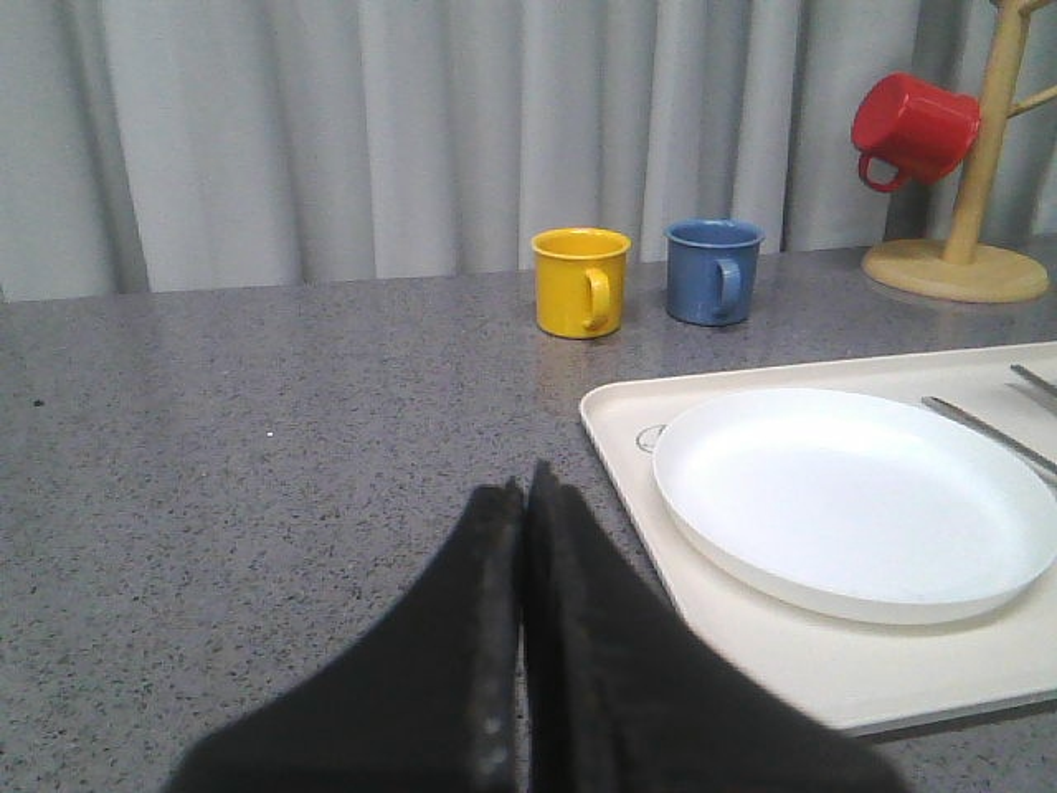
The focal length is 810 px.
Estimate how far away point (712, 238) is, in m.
0.67
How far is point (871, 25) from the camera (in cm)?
76.1
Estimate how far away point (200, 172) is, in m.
0.71
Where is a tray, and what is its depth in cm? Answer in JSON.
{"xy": [636, 446], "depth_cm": 47.6}
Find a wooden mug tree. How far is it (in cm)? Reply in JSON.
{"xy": [966, 182], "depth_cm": 71.3}
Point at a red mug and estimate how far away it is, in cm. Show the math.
Pixel: (914, 126)
Edges: (853, 118), (964, 158)
Size in pixels = sqrt((964 - 853)**2 + (158 - 118)**2) = 118 px
Real size ~ 9.7 cm
Depth = focal length * real size / size in pixels = 810 * 9.7 / 118 = 66.6 cm
